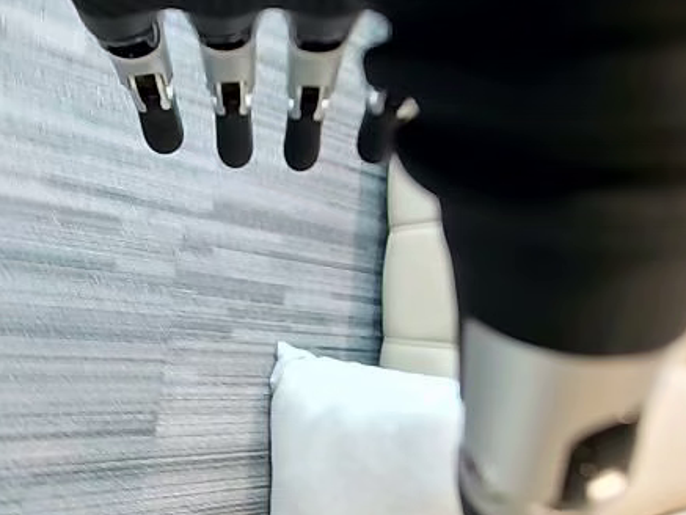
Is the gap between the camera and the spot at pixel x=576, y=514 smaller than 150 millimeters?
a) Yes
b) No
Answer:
a
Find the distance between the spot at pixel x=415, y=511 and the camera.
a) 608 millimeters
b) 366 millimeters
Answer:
a
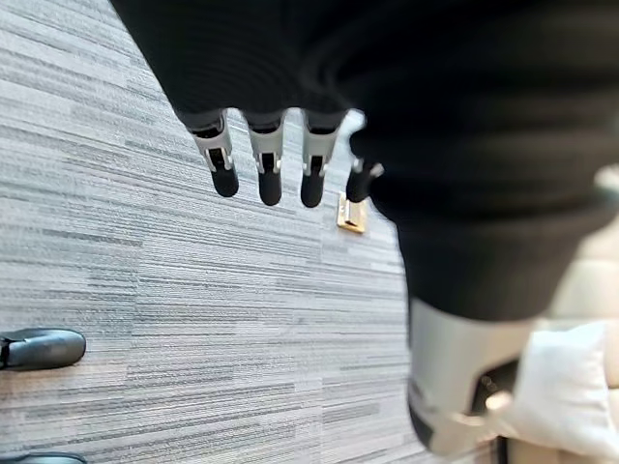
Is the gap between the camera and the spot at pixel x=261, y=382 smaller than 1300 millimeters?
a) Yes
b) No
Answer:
a
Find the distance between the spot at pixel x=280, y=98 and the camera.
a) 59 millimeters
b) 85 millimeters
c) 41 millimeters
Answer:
b
